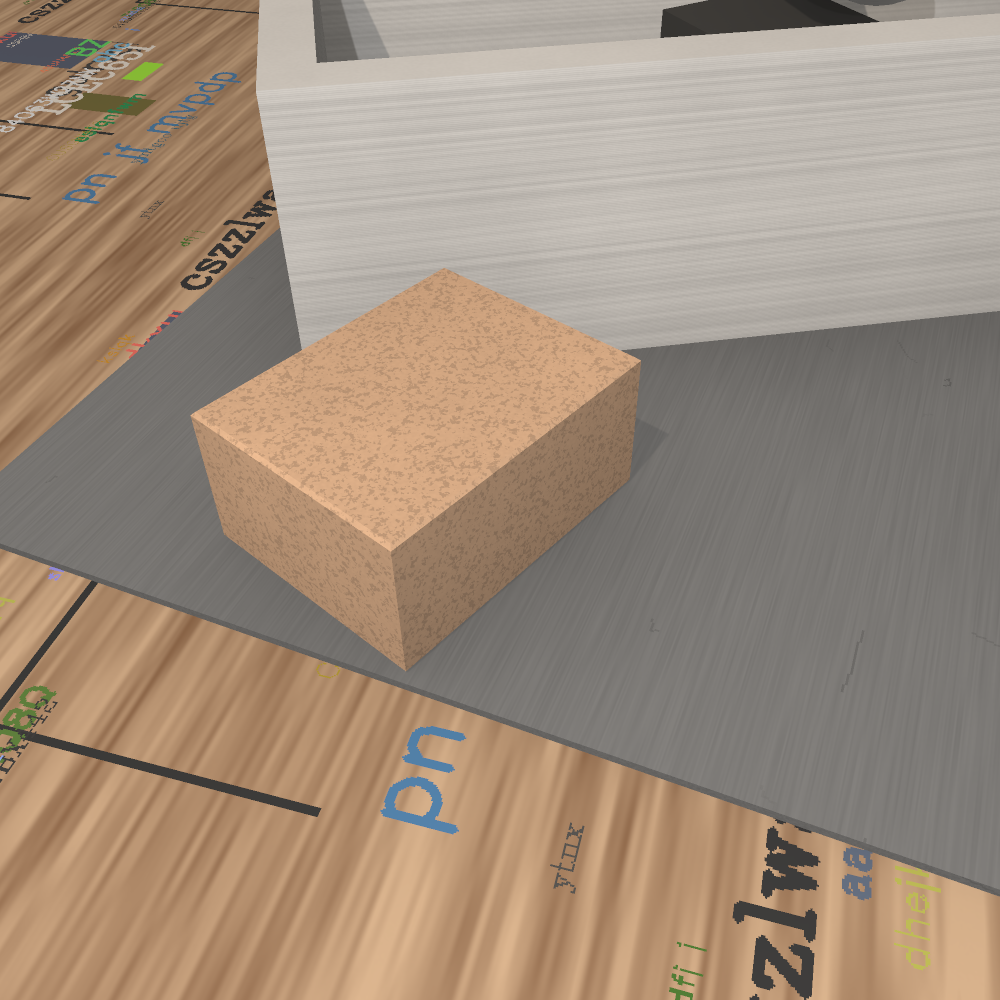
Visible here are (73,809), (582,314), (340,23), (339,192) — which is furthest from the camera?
(340,23)

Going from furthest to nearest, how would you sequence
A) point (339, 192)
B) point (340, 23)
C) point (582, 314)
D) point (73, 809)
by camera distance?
point (340, 23)
point (582, 314)
point (339, 192)
point (73, 809)

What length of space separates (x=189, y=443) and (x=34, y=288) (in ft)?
0.32

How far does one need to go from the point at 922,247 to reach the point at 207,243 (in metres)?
0.21

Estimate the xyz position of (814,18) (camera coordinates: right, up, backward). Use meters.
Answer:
(0.093, 0.142, -0.303)

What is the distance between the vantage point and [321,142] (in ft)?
0.73

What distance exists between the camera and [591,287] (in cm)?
25.7

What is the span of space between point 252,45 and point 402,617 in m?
0.35

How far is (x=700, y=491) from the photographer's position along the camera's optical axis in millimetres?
232

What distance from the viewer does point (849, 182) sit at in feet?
0.81

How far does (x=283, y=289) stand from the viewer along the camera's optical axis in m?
0.30

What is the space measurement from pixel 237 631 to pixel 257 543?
1.9 centimetres

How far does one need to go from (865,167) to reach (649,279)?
0.186ft

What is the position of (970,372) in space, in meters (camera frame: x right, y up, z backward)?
(0.120, 0.033, -0.263)

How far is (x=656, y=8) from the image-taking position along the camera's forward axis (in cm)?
39.7

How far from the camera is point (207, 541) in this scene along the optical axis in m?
0.22

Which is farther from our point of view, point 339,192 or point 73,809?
point 339,192

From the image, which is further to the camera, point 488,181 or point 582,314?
point 582,314

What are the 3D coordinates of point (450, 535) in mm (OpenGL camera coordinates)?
(-9, -6, -186)

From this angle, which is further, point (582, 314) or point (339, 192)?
point (582, 314)

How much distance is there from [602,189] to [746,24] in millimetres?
102

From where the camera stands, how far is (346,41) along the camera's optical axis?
38.8cm

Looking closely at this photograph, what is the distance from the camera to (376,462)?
18.9 centimetres
